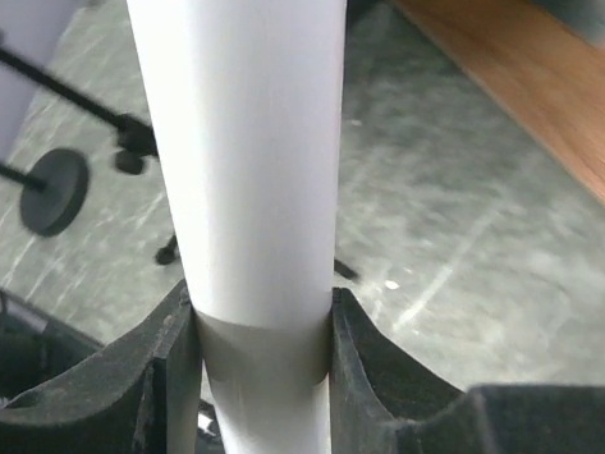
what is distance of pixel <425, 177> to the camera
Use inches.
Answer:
16.2
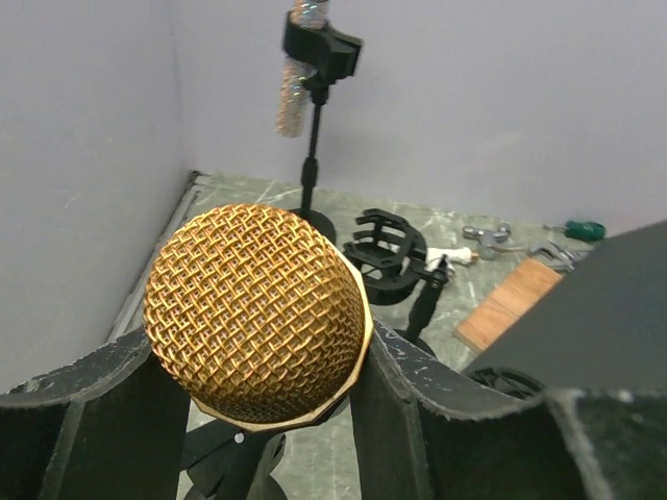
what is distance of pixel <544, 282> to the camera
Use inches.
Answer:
28.2
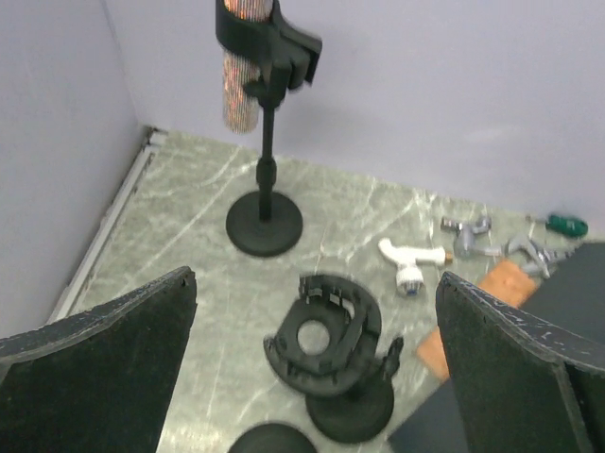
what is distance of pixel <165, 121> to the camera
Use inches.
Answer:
26.5
